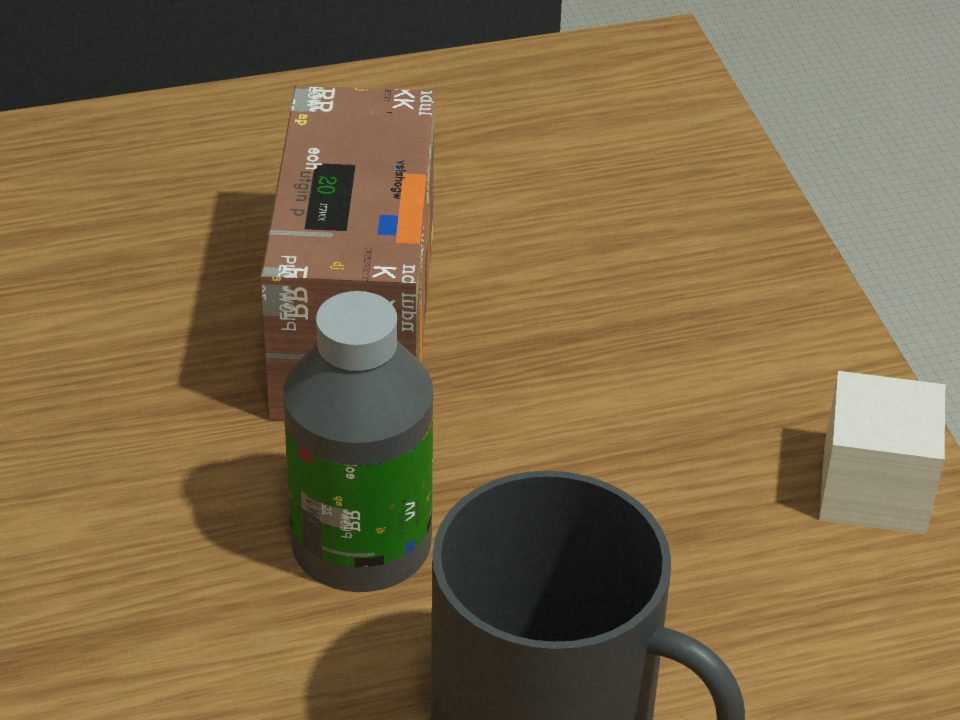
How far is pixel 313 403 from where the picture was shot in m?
0.822

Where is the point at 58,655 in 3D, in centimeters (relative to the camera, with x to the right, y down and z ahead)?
(-16.3, 11.4, 85.0)

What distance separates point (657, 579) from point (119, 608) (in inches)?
8.95

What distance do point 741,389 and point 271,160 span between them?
0.885ft

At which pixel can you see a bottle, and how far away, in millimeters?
[359,449], 822 millimeters

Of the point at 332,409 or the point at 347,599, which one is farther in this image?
the point at 347,599

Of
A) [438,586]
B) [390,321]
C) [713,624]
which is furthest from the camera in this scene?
[713,624]

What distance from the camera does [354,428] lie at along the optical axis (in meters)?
0.819

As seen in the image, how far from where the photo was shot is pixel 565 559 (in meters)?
0.815

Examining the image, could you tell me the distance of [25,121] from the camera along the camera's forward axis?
110.1 centimetres

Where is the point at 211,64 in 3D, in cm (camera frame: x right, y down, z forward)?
(-17.4, -19.2, 142.4)

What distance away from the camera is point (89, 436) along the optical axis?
3.077 ft

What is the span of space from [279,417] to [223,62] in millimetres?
533

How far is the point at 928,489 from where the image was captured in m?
0.889

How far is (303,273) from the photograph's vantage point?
892 mm

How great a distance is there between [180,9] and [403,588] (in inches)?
24.41

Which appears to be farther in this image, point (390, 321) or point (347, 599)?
point (347, 599)

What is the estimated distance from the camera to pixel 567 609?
0.833 metres
